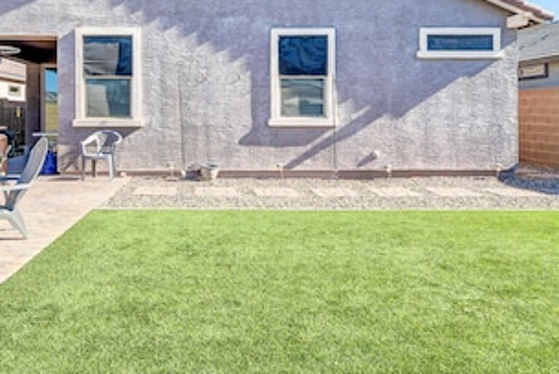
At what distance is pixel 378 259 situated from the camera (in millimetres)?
6461

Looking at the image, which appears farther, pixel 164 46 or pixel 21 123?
pixel 21 123

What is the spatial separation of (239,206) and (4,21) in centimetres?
722

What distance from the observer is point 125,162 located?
1229 centimetres

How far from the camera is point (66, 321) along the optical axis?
14.2ft

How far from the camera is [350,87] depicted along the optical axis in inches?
497

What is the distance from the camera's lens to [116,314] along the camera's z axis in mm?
4522

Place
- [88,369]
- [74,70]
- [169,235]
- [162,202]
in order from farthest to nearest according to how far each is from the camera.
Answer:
[74,70] → [162,202] → [169,235] → [88,369]

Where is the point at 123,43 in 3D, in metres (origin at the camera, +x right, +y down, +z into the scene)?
(-3.65, -3.35, 11.83)

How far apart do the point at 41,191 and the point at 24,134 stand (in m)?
10.1

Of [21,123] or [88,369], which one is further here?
[21,123]

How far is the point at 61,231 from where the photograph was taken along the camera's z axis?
24.2 ft

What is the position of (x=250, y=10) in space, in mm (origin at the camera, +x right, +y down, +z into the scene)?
(-706, -4157, 12101)

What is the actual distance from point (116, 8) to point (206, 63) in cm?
247

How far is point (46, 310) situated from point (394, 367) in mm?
2846

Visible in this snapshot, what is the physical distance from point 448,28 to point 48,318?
11.2m

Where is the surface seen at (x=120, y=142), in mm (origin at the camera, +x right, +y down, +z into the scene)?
(-3759, -1062, 12165)

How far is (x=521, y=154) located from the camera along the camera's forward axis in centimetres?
1756

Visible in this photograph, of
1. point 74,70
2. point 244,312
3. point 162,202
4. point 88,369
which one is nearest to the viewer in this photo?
point 88,369

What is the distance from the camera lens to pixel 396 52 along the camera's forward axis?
41.3 feet

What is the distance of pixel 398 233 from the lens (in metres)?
7.79

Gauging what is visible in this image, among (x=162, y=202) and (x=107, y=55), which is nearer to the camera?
(x=162, y=202)

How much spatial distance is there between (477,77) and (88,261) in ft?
33.7
